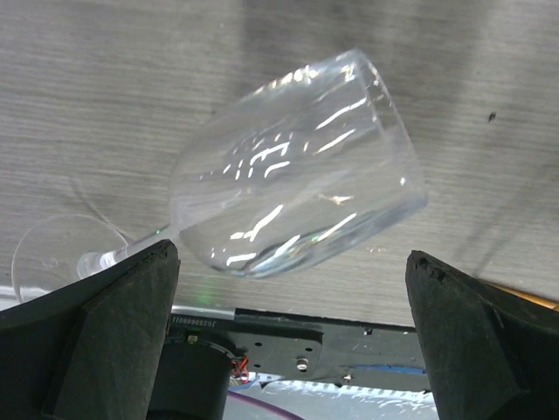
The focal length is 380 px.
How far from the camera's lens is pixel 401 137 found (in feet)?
0.547

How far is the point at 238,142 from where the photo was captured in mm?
175

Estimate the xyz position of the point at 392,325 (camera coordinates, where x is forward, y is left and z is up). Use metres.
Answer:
(0.282, -0.087, -0.088)

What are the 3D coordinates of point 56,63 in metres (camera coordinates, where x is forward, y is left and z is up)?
(0.163, 0.093, 0.061)

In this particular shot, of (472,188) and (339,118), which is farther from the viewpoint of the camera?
(472,188)

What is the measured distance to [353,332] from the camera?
290mm

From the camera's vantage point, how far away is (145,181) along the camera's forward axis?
20.4cm

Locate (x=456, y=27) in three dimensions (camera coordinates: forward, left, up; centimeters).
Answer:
(13.5, -6.5, 6.7)

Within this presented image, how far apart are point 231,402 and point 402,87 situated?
0.368 metres

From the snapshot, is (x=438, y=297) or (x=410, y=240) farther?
(x=410, y=240)

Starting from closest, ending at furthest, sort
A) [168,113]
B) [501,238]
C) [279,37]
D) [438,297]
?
[438,297] → [279,37] → [168,113] → [501,238]

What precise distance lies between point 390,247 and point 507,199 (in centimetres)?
6.7

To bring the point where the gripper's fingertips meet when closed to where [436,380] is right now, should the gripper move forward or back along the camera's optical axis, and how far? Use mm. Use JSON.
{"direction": "back", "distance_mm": 34}

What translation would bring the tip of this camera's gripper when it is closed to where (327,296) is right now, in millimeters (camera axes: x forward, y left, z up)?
(111, -29, -41)

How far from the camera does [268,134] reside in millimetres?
169

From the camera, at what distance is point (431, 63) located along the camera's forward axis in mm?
145

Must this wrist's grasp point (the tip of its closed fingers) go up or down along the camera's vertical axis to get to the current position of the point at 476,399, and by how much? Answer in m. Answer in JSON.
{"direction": "down", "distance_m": 0.028}

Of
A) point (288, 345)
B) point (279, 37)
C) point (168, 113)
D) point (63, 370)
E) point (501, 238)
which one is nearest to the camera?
point (63, 370)

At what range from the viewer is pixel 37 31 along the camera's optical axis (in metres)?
0.154

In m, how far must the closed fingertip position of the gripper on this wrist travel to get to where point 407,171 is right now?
0.073

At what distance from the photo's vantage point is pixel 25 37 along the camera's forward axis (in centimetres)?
15.6

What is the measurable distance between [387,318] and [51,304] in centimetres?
23.4

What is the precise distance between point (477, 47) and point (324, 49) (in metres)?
0.058

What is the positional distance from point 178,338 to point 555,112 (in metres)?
0.275

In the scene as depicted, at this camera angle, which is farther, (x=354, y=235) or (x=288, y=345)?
(x=288, y=345)

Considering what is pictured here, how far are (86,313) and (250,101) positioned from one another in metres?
0.109

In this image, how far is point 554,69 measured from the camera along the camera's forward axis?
0.461 feet
